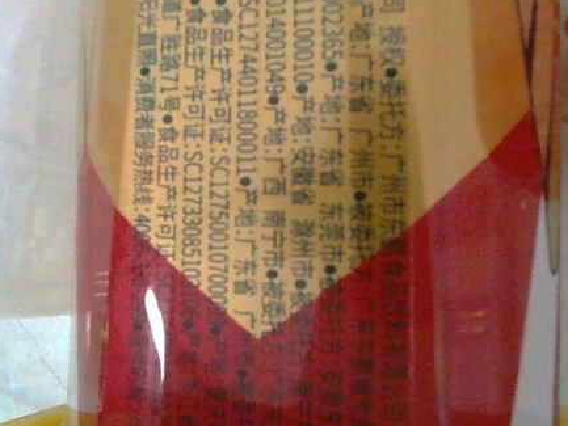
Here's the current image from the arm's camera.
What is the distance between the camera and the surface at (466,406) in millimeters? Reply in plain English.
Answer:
In this image, the depth of the surface at (466,406) is roughly 55 millimetres.
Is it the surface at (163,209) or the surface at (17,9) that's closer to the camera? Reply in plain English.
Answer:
From the camera's viewpoint, the closer of the surface at (163,209) and the surface at (17,9) is the surface at (163,209).
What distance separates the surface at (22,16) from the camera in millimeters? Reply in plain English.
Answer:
Measured from the camera, the surface at (22,16) is 134 millimetres away.
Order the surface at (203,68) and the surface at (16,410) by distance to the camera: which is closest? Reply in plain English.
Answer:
Of the two, the surface at (203,68) and the surface at (16,410), the one nearest the camera is the surface at (203,68).
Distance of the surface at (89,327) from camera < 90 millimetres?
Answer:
yes
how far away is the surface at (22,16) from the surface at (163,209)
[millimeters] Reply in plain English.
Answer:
The distance separating the surface at (163,209) and the surface at (22,16) is roughly 106 millimetres.
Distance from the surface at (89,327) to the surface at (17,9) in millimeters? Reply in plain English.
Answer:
The surface at (17,9) and the surface at (89,327) sit about 110 millimetres from each other.
